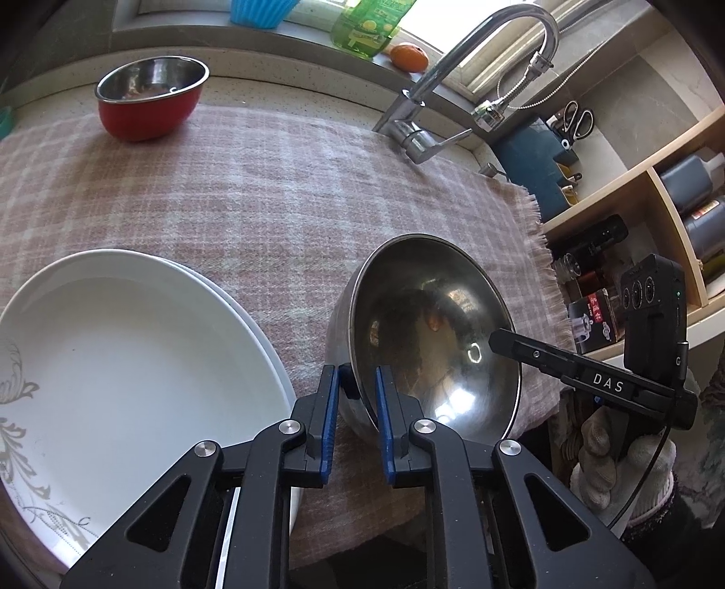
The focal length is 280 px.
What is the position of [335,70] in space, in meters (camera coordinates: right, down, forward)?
(-0.036, -0.379, 0.340)

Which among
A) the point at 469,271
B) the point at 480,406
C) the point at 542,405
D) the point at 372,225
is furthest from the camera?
the point at 542,405

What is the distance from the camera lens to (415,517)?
182 millimetres

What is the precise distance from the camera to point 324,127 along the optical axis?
0.940 ft

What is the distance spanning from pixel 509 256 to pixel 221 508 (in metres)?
0.464

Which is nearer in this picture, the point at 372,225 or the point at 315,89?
the point at 372,225

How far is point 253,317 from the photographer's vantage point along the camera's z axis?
0.577ft

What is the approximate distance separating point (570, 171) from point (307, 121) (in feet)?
1.979

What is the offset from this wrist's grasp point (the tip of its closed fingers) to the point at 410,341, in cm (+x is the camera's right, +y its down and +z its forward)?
(3.4, -0.9, 4.7)

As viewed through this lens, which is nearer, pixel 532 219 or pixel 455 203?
pixel 455 203

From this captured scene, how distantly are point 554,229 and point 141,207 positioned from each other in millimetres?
645

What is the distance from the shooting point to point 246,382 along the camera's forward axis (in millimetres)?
119

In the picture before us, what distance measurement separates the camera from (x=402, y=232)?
278 mm

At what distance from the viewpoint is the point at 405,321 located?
0.585 feet

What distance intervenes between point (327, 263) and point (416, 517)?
230 millimetres

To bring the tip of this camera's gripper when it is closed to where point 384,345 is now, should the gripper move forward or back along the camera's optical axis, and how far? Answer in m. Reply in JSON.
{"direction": "forward", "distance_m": 0.035}

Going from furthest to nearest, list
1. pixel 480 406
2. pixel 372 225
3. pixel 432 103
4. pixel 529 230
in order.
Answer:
pixel 529 230 → pixel 432 103 → pixel 372 225 → pixel 480 406

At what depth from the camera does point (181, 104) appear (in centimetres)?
15.1

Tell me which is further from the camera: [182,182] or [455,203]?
[455,203]

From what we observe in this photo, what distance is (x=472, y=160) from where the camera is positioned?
559mm

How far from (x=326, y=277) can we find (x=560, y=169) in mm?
588

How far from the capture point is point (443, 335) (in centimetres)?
19.1

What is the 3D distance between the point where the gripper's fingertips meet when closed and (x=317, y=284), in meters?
0.096

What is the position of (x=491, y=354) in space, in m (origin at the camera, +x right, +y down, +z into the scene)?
(0.100, 0.040, 0.189)

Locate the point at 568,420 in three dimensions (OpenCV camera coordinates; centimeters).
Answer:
(81.4, 46.1, 77.4)

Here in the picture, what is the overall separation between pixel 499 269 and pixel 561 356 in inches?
9.89

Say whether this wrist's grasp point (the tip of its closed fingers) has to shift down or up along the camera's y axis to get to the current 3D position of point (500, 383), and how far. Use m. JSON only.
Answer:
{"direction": "down", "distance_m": 0.025}
